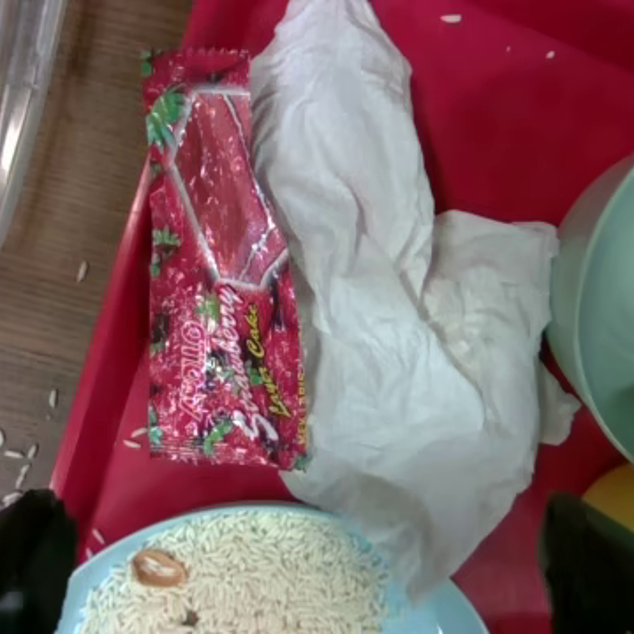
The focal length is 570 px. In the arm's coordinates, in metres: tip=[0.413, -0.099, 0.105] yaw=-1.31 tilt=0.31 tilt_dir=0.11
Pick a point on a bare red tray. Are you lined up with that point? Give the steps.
Bare red tray: at (557, 80)
Where the gripper would land: (288, 382)
Error right in the image: about 0.090 m
Error up in the image: about 0.100 m
Image right, in the arm's axes = (cos(yaw), sin(yaw)) = (cos(-1.31), sin(-1.31)) = (0.258, -0.966)
Image up, in the arm's axes = (-sin(yaw), cos(yaw)) = (0.966, 0.258)
Move = error right * image right + error up * image up = 0.090 * (0.258, -0.966) + 0.100 * (0.966, 0.258) = (0.120, -0.061) m
Target = tip + move = (0.413, -0.099) + (0.120, -0.061) = (0.533, -0.160) m
Distance to move = sqrt(0.120^2 + (-0.061)^2) = 0.135 m
Lined up (within 0.02 m)? 0.135 >= 0.02, so no
